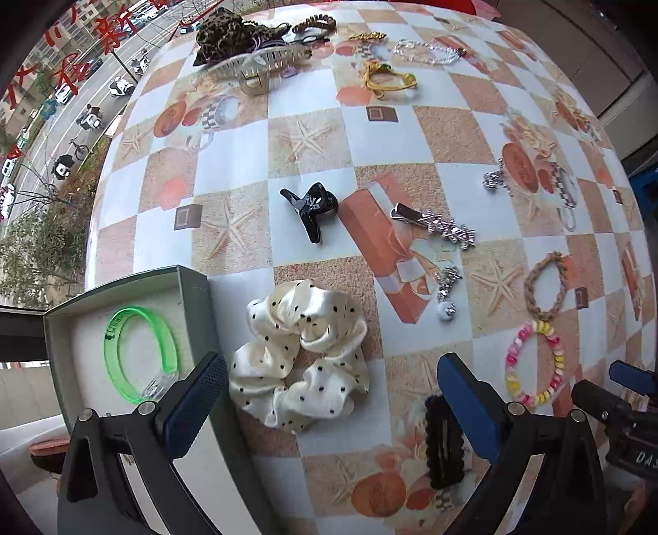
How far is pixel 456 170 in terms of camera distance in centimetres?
16.9

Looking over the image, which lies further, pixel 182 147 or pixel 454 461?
pixel 182 147

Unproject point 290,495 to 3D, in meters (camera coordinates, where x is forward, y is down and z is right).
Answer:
(0.141, 0.164, -0.032)

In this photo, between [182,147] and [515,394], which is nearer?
[515,394]

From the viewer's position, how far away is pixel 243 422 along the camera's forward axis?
0.150 meters

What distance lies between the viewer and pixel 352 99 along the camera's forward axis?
182 mm

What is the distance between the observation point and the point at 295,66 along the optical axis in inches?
7.57

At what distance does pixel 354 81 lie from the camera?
185 millimetres

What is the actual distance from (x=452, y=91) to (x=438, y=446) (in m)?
0.314

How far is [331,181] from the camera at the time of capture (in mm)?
171

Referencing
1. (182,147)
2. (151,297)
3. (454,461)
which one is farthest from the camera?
(182,147)

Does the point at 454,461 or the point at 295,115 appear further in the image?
the point at 295,115

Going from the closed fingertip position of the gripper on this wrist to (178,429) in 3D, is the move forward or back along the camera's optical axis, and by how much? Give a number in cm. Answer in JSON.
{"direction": "back", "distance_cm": 7.0}

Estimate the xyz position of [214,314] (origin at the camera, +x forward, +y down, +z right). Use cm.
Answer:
(16.1, 2.3, -8.0)

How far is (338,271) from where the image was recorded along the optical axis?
0.163 meters

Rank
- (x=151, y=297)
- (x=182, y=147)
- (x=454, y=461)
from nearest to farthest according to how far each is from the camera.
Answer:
(x=454, y=461), (x=151, y=297), (x=182, y=147)

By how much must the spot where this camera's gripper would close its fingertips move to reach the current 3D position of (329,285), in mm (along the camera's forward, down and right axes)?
(31, -32, -1)

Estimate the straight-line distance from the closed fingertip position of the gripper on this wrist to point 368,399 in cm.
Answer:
5.2

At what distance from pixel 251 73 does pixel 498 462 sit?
298 mm

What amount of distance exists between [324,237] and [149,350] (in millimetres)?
159

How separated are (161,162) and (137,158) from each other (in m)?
0.045

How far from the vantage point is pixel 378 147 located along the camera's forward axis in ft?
0.570

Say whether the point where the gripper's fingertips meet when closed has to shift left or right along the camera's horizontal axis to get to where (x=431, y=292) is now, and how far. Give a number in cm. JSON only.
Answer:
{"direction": "right", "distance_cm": 6.6}

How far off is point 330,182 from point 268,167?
4.9cm

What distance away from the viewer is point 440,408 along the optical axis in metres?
0.142

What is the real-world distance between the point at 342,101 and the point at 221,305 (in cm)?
19.5

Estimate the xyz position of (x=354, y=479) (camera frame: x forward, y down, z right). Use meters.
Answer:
(0.142, 0.144, 0.017)
